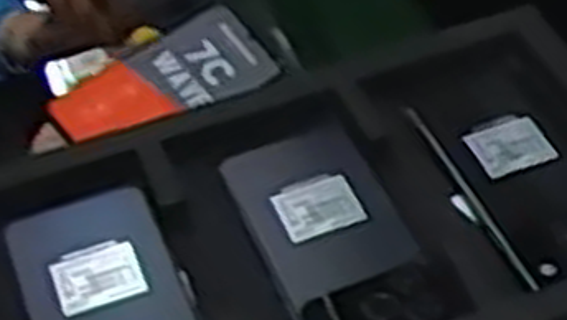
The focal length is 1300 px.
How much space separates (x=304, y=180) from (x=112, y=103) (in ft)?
0.86

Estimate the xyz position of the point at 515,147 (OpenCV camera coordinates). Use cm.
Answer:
(12.4, -0.7, 69.0)

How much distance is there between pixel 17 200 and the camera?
2.244ft

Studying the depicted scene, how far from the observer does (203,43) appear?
0.92 meters

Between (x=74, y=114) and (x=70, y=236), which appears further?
(x=74, y=114)

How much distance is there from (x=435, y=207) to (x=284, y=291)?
0.299ft

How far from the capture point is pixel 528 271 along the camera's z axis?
0.62 metres

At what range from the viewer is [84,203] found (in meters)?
0.68

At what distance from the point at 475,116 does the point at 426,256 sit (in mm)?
107

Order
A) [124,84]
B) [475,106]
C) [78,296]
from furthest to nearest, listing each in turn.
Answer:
[124,84] → [475,106] → [78,296]

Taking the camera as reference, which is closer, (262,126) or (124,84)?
(262,126)

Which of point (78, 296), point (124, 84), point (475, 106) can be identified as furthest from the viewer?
point (124, 84)

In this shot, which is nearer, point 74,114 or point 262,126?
point 262,126

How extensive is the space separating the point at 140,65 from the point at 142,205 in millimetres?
250

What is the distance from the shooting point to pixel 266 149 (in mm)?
696

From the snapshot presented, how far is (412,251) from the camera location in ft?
2.10

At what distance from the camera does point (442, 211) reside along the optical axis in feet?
2.17

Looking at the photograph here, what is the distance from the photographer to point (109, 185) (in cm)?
68.3

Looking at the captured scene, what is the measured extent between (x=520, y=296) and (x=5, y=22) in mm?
567

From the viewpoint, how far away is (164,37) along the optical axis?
92.0cm

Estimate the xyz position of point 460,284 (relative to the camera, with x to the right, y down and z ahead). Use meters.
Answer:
(0.085, 0.060, 0.625)

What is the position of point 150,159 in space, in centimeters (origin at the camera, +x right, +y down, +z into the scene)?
(-6.8, 0.0, 68.1)
